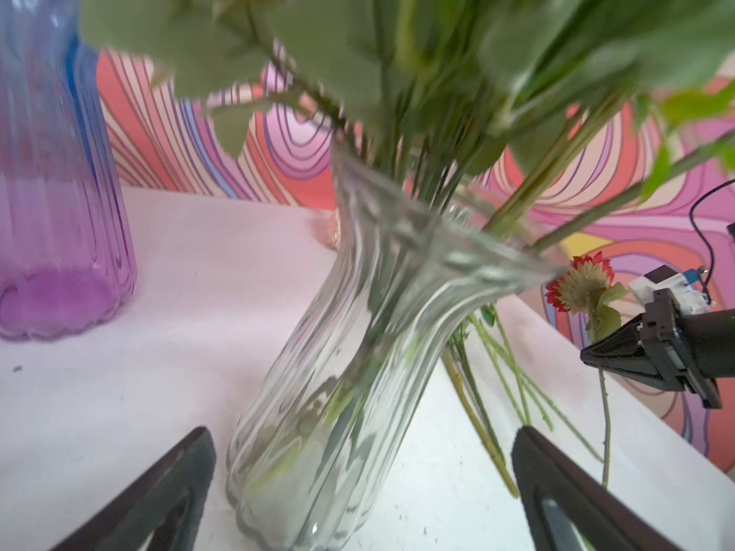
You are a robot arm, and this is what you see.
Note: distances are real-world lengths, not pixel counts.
**Question:** Determine the distance from pixel x=116, y=289 to pixel x=537, y=441.
**Answer:** approx. 29.6 cm

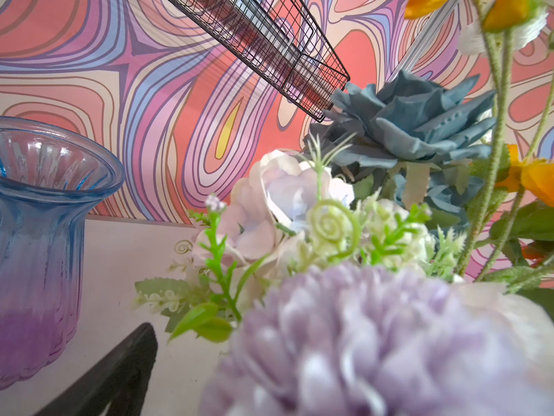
**Question:** Determine the distance from pixel x=68, y=91 to pixel x=283, y=82.
**Answer:** approx. 40.5 cm

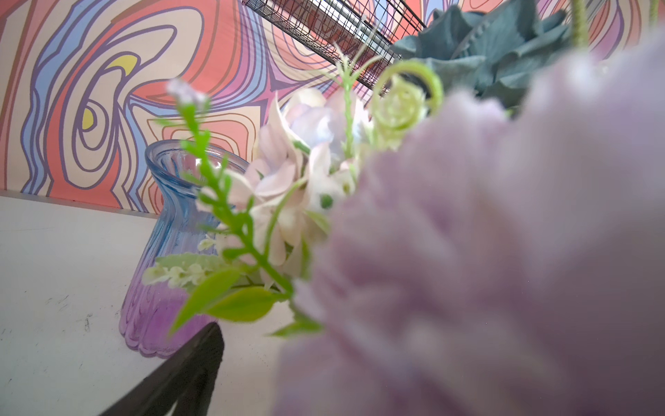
**Question:** Determine the distance from pixel x=123, y=149 to pixel x=271, y=117.
**Answer:** approx. 46.7 cm

